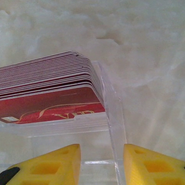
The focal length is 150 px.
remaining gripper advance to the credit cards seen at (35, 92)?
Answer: 0.010 m in the pointing direction.
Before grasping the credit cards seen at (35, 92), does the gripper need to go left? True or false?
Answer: true
